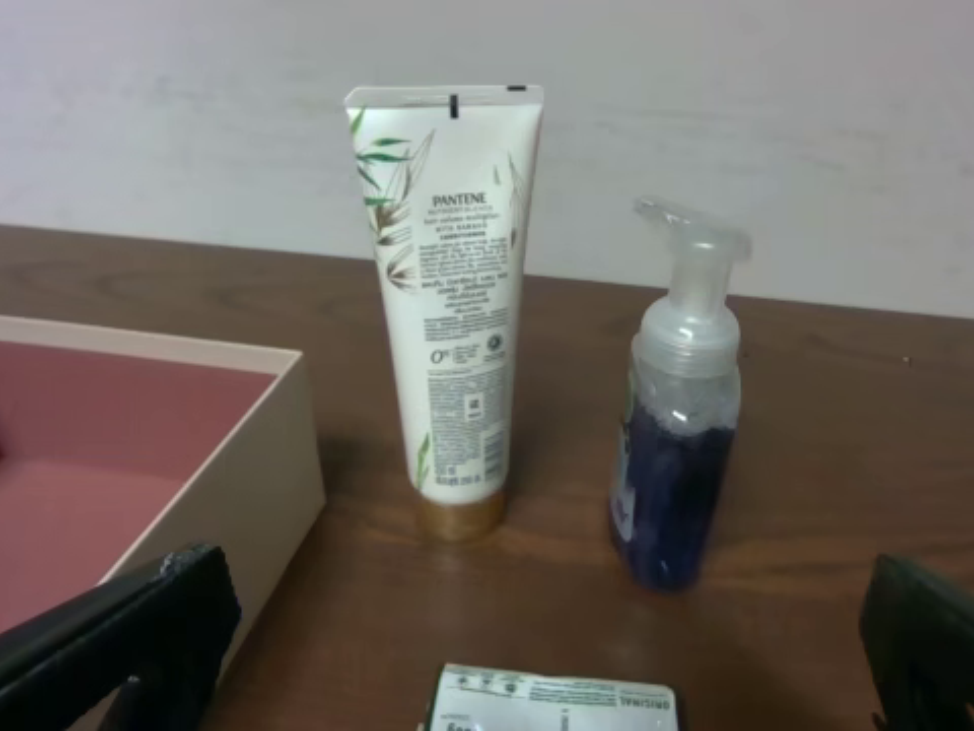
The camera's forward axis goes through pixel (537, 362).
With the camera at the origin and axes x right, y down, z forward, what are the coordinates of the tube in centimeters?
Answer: (-3.3, -8.1, 23.8)
